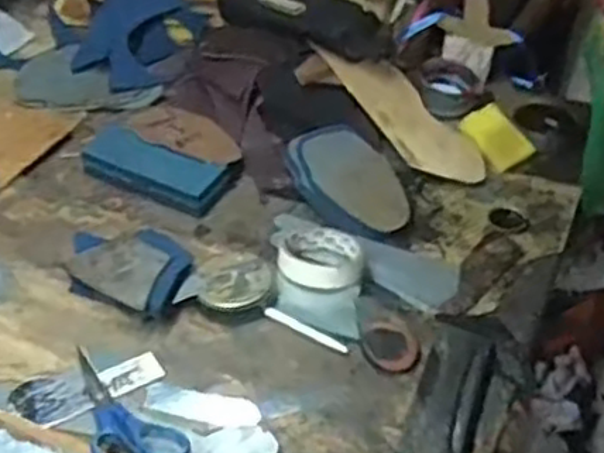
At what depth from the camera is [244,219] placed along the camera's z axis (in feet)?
3.14

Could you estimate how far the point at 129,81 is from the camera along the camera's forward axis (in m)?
1.08

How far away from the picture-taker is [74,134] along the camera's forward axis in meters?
1.03

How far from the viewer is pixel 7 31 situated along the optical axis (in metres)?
1.17

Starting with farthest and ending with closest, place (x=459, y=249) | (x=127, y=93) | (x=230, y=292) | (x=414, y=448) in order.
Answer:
(x=127, y=93) → (x=459, y=249) → (x=230, y=292) → (x=414, y=448)

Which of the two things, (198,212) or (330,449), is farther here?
(198,212)

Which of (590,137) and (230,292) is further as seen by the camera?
(590,137)

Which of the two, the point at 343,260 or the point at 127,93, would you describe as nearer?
the point at 343,260

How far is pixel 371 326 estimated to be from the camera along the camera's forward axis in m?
0.81

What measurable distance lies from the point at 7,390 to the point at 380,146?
500 mm

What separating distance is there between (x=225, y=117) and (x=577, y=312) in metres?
0.56

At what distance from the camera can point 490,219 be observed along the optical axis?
0.95m

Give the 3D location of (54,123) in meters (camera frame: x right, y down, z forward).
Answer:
(-0.284, -0.118, 1.019)

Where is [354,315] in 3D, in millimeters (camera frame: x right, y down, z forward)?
(50, 84, 821)

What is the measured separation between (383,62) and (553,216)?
29.1 cm

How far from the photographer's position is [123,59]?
42.46 inches

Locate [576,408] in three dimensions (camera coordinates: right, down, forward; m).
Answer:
(0.355, 0.235, 1.109)

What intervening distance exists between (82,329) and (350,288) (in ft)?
0.84

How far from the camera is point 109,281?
810 mm

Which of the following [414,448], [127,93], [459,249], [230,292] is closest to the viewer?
[414,448]

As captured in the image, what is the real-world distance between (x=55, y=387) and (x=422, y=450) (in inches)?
12.44

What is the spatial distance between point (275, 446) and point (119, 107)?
20.78 inches

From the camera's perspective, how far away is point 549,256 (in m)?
0.92
